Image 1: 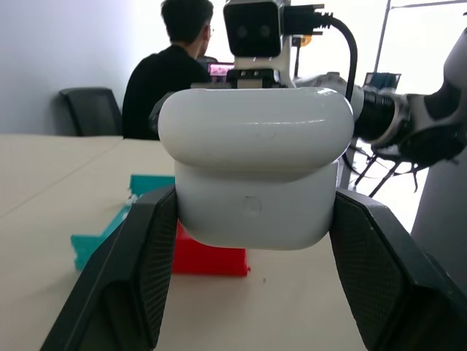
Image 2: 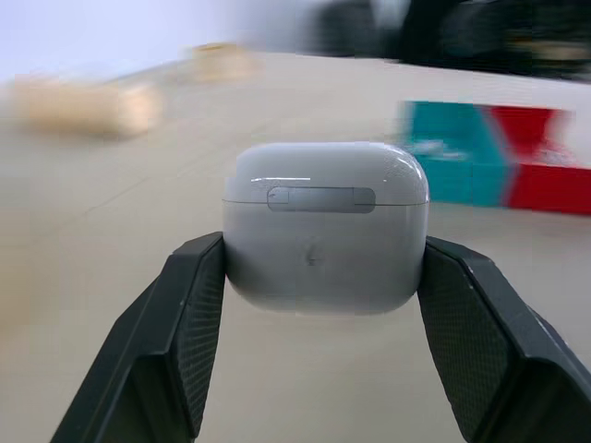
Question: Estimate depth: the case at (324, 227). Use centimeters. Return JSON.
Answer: {"estimate_cm": 8.9}

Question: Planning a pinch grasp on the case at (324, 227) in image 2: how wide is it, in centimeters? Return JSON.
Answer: {"estimate_cm": 5.0}

